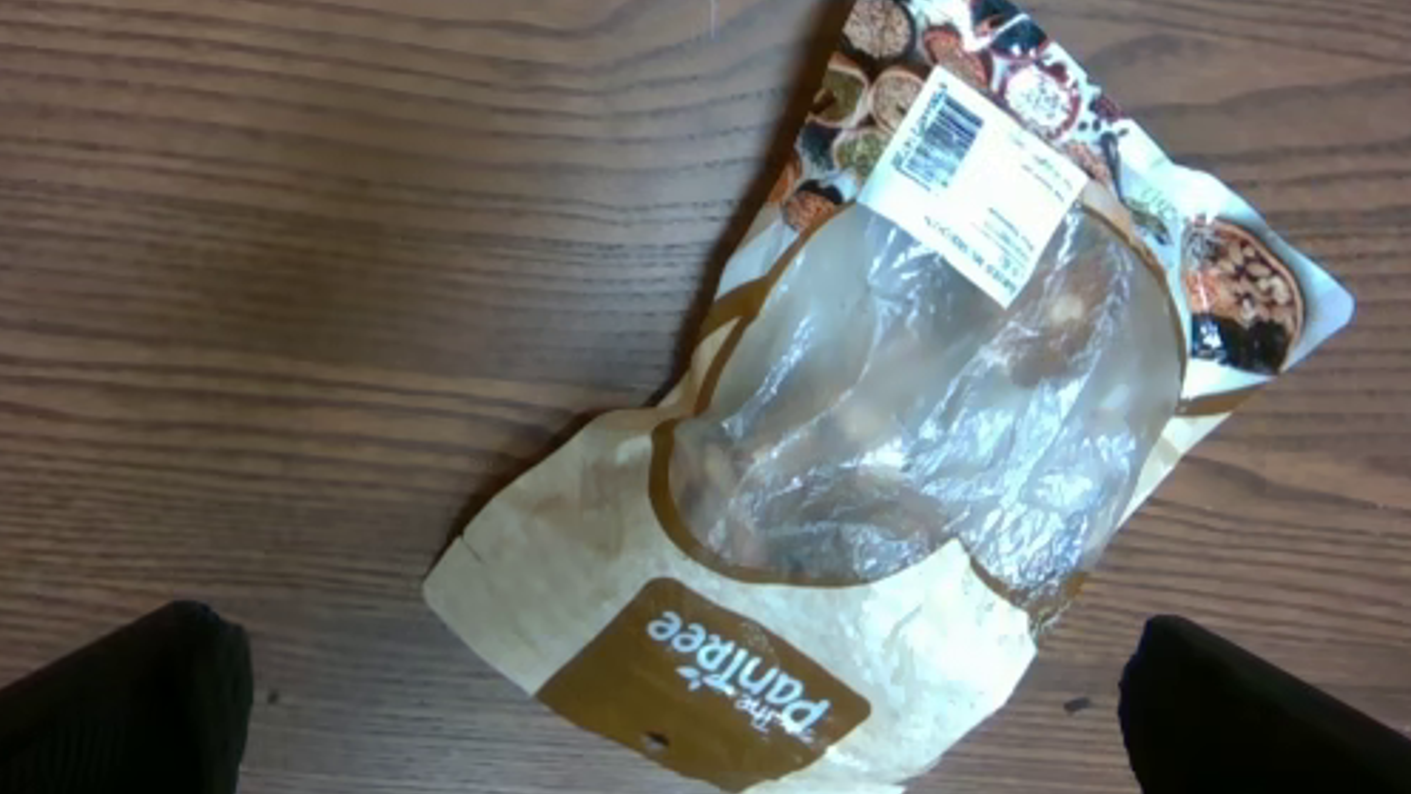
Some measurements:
<question>How far back from the lens is the barcode at <943, 140>? Tell me briefly.</question>
<answer>I'd estimate 0.217 metres.</answer>
<question>In this picture, how far from the camera is the white label at <974, 186>? Tell me briefly.</question>
<answer>Close to 0.216 metres.</answer>
<question>i wonder if the white label at <974, 186> is wider than 0.1 metres
Write 1 for yes and 0 for no.</question>
<answer>0</answer>
<question>Give me the depth of the bag at <766, 581>. Tell me briefly.</question>
<answer>The depth is 0.222 metres.</answer>
